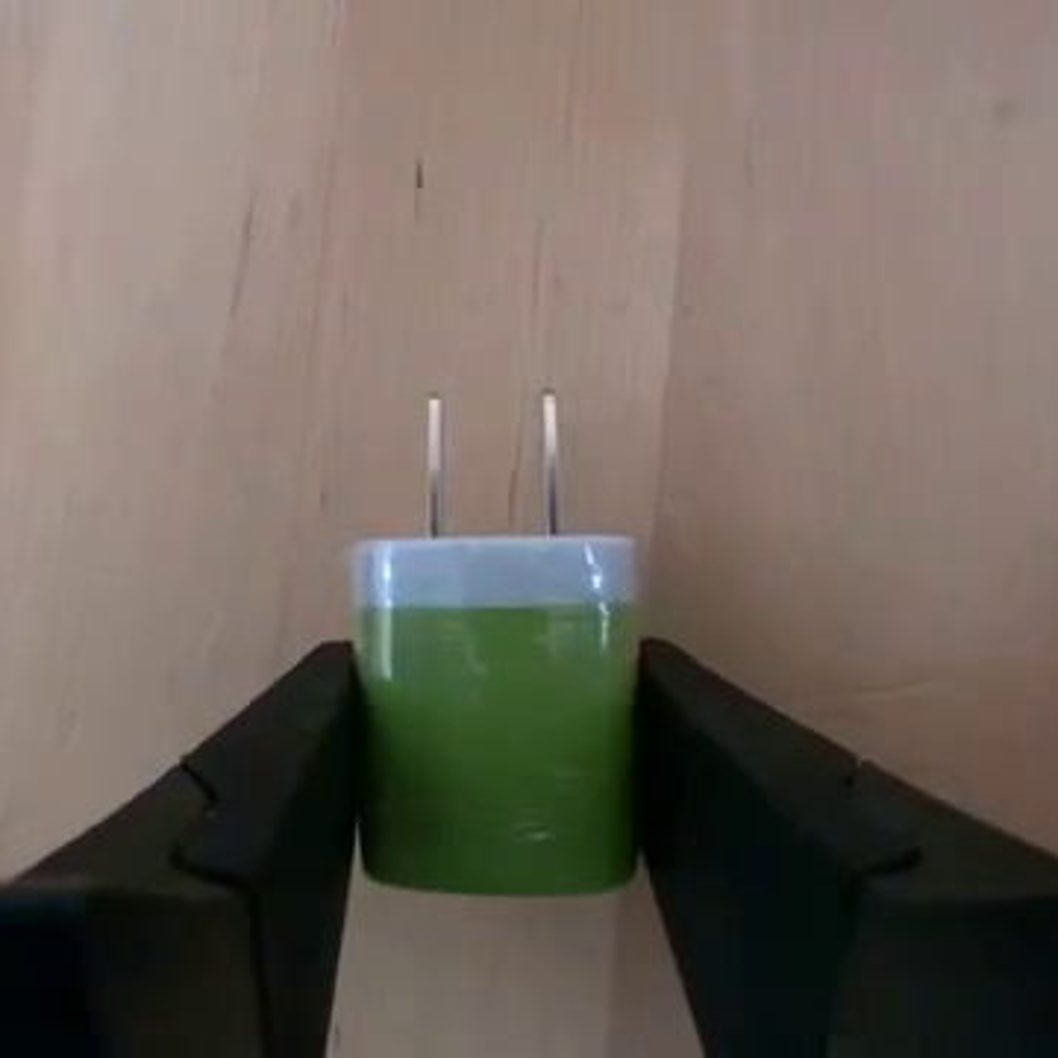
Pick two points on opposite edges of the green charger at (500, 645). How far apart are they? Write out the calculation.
Actual span ~ 2.6 cm
Endpoints: (354, 645), (636, 645)
Span in the image = 636 - 354 = 282 px
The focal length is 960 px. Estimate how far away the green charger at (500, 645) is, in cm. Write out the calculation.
Distance = focal length * actual span / span in the image = 960 * 2.6 / 282 = 8.9 cm
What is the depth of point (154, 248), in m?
0.13
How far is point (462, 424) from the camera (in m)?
0.12
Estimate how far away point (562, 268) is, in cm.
12.2
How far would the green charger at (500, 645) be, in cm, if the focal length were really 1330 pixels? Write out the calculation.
Distance = focal length * actual span / span in the image = 1330 * 2.6 / 282 = 12.3 cm
